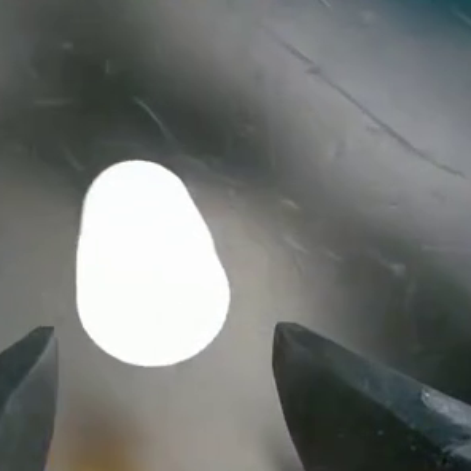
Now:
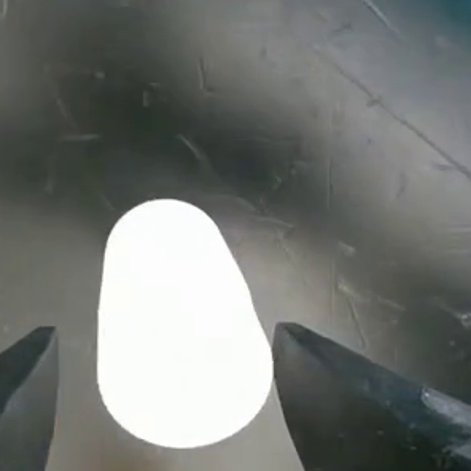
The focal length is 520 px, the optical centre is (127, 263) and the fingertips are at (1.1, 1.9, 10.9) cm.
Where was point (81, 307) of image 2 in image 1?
[58, 262]
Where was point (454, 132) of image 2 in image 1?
[382, 98]
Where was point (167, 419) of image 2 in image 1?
[137, 340]
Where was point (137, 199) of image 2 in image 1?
[109, 160]
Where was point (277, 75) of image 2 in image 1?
[226, 47]
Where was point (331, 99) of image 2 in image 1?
[274, 68]
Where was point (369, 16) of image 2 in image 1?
out of view
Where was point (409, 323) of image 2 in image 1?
[347, 273]
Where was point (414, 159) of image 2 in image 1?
[348, 123]
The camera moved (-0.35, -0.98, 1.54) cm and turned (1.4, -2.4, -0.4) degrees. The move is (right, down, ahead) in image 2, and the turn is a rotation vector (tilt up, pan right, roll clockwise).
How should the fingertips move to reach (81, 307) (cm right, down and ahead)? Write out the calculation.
Same point in image 1: (58, 262)
Lens distortion: small
With the camera's turn undone = (58, 262) rotated by (-1.4, 2.4, 0.4) degrees = (80, 274)
Parallax in y = 274 - 307 = -33 px
Pixels from centre = 274 - 263 = 11 px
Depth = (focal length × move down - pixels from centre × move ahead) / parallax = (520 × (-0.98) - 11 × 1.54) / (-33) = (-509.6 - 16.94) / (-33) = -526.54 / (-33) = 16.0 cm
Right of the camera = (x - centre x) × depth / focal length = (81 - 127) × 16.0 / 520 = -1.4 cm
Down from the camera = (y - centre y) × depth / focal length = (307 - 263) × 16.0 / 520 = 1.4 cm
Offset = (right, down, depth) - fingertips = (-1.4, 1.4, 16.0) - (1.1, 1.9, 10.9) = (-2.5, -0.5, 5.1) cm
Between the fingers? no
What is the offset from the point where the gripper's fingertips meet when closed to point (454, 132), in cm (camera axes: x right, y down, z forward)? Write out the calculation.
Same point in image 1: (382, 98)
Lens distortion: small
With the camera's turn undone = (382, 98) rotated by (-1.4, 2.4, 0.4) degrees = (409, 110)
Parallax in x = 409 - 454 = -45 px
Pixels from centre = 409 - 127 = 282 px
Depth = (focal length × move right - pixels from centre × move ahead) / parallax = (520 × (-0.35) - 282 × 1.54) / (-45) = (-182 - 434.28) / (-45) = -616.28 / (-45) = 13.7 cm
Right of the camera = (x - centre x) × depth / focal length = (454 - 127) × 13.7 / 520 = 8.6 cm
Down from the camera = (y - centre y) × depth / focal length = (132 - 263) × 13.7 / 520 = -3.5 cm
Offset = (right, down, depth) - fingertips = (8.6, -3.5, 13.7) - (1.1, 1.9, 10.9) = (7.5, -5.4, 2.8) cm
Between the fingers? no
